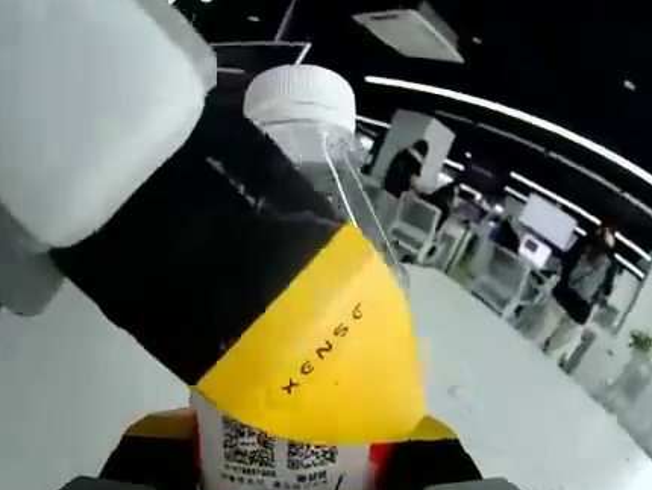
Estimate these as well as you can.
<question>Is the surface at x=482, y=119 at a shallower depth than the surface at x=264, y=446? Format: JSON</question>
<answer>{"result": false}</answer>
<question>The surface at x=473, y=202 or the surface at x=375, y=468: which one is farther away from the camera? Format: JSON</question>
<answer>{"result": "surface at x=473, y=202"}</answer>
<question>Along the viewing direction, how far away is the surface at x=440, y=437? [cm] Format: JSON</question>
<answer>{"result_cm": 8.0}</answer>
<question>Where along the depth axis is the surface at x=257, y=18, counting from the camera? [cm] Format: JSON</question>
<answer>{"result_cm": 390.2}</answer>
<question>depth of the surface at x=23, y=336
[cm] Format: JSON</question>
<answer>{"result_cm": 19.8}</answer>
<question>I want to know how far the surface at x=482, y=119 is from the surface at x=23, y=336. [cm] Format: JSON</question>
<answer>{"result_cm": 547.1}</answer>
